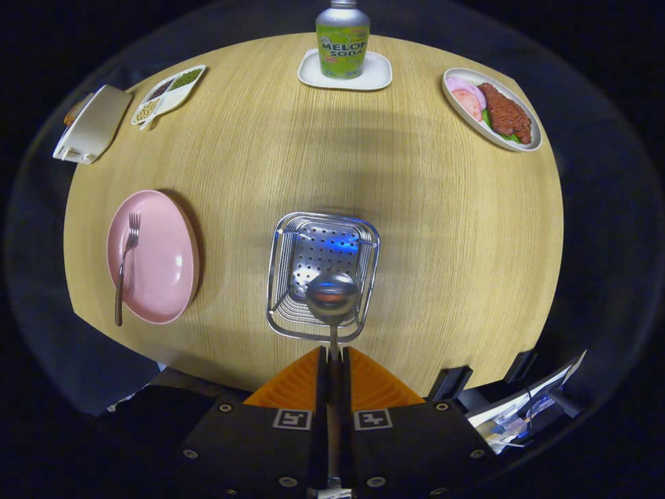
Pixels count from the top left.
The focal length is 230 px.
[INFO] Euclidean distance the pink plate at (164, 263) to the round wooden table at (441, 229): 37.8cm.
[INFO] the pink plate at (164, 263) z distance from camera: 25.9cm.
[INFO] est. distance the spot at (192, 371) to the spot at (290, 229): 32.8cm.
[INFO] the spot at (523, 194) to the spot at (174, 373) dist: 67.9cm.
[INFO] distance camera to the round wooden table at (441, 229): 25.9cm.
